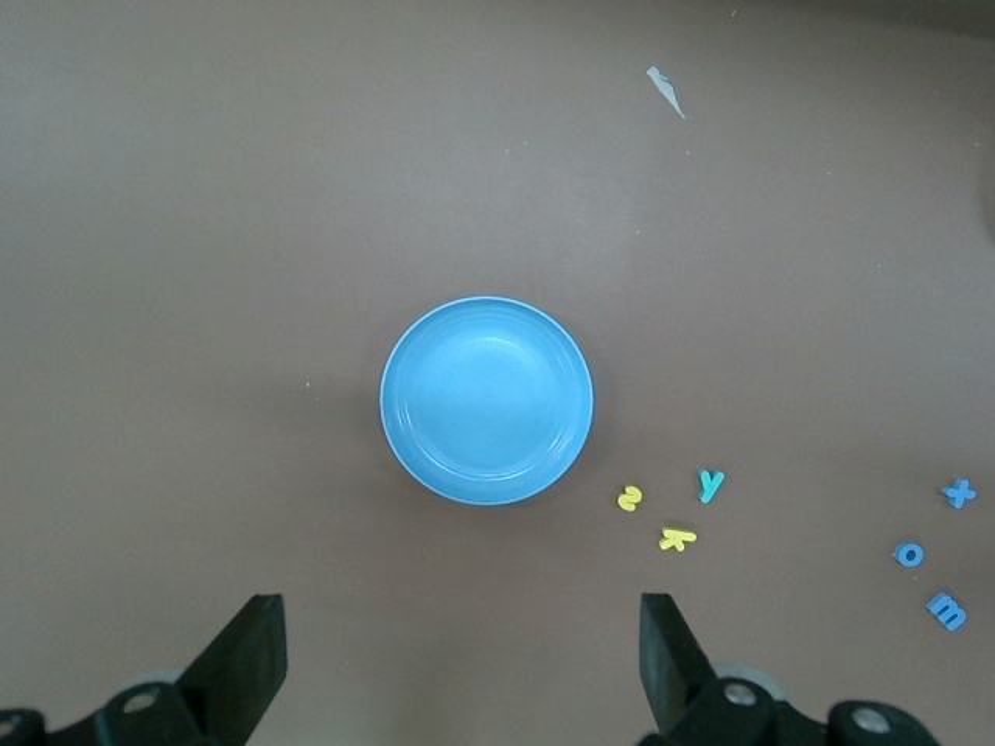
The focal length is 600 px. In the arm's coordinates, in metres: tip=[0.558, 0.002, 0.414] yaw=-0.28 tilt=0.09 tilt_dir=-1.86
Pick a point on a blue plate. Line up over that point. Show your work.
Blue plate: pixel (485, 389)
Going straight down, the gripper lands at: (492, 368)
Offset right in the picture ≈ -0.006 m
Offset up in the picture ≈ -0.020 m
Picture right, in the arm's axes = (cos(yaw), sin(yaw)) = (cos(-0.28), sin(-0.28)) = (0.961, -0.276)
Picture up, in the arm's axes = (-sin(yaw), cos(yaw)) = (0.276, 0.961)
Move = offset right * picture right + offset up * picture up = -0.006 * (0.961, -0.276) + (-0.020) * (0.276, 0.961) = (-0.011, -0.018) m
New position = tip + move = (0.558, 0.002) + (-0.011, -0.018) = (0.547, -0.016) m
Length of the move = sqrt((-0.011)^2 + (-0.018)^2) = 0.021 m
Lined up before the move (within 0.02 m)? 0.021 >= 0.02, so no
